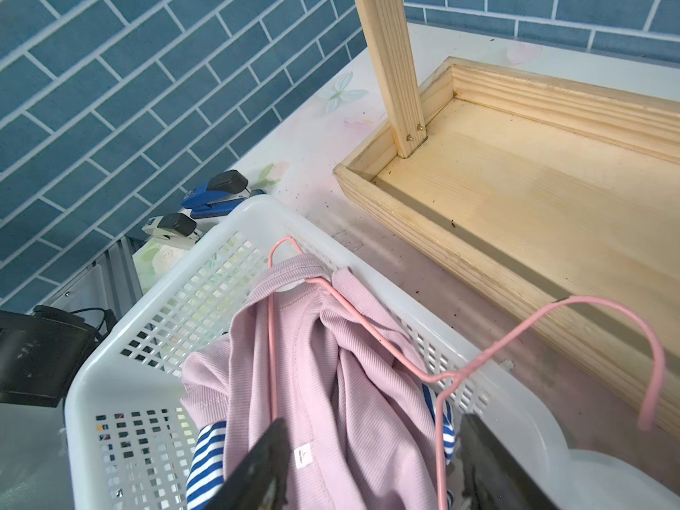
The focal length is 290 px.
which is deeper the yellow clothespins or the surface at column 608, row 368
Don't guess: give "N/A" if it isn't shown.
N/A
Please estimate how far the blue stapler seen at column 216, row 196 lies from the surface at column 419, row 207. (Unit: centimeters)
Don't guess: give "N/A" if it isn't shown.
33.2 cm
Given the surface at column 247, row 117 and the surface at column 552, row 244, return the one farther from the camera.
the surface at column 247, row 117
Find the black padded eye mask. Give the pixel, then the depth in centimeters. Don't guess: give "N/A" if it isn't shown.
N/A
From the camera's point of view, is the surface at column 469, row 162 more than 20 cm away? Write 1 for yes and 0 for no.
1
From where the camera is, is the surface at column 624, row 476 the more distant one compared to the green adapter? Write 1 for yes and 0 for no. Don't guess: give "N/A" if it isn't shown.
N/A
